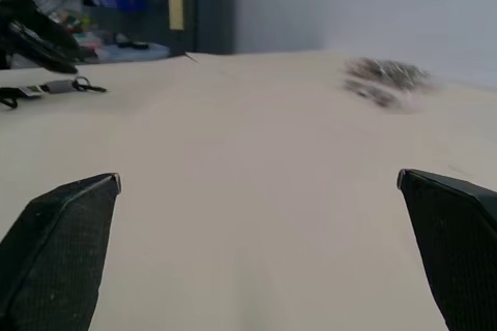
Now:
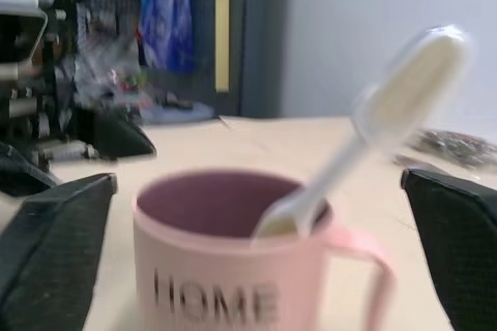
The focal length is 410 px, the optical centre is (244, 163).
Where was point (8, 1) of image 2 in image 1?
moved
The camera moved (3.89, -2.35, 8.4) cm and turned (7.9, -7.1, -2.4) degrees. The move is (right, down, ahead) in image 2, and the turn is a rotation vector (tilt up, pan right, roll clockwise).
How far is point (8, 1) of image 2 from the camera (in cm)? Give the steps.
Same point in image 1: it moved, so can't triangulate
Depth ≈ 20.4 cm
